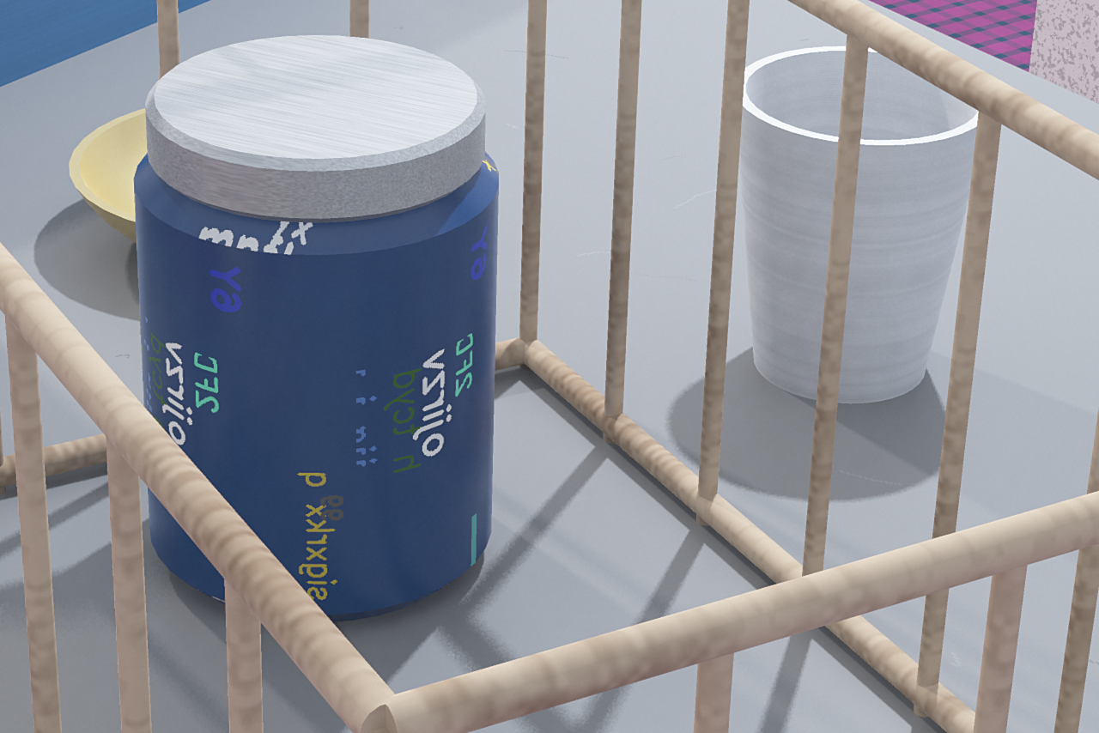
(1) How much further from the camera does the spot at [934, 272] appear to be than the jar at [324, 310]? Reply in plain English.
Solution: Taking the jar at [324, 310] as the reference, the spot at [934, 272] is farther away by 13.1 centimeters.
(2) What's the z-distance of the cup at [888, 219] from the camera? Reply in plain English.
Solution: The cup at [888, 219] appears at a camera distance of 71.1 centimeters.
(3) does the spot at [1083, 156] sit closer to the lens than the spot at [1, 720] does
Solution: Yes.
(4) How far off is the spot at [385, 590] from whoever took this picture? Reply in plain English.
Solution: The depth of the spot at [385, 590] is 63.7 centimeters.
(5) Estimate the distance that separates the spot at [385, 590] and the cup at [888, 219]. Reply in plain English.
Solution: In the real scene, the spot at [385, 590] and the cup at [888, 219] are separated by 17.0 centimeters, point to point.
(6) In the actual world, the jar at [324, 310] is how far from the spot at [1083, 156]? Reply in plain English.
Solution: The distance of the jar at [324, 310] from the spot at [1083, 156] is about 16.9 centimeters.
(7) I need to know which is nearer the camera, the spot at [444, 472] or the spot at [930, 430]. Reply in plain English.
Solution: Between the spot at [930, 430] and the spot at [444, 472], the nearer to the camera turns out to be the spot at [444, 472].
